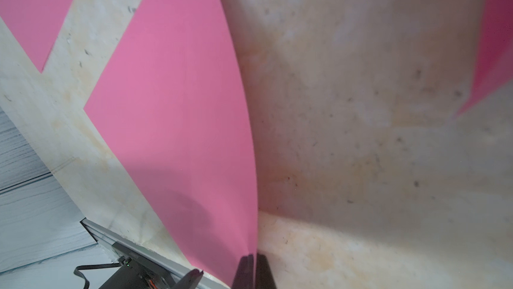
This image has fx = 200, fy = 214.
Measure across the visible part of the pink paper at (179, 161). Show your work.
True span ≈ 21.3 cm
Edge pixels: (140, 3), (206, 270)
Apparent span = √((206 - 140)² + (270 - 3)²) = 275 px
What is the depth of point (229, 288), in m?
0.205
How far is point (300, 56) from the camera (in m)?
0.065
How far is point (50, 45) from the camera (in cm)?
15.3
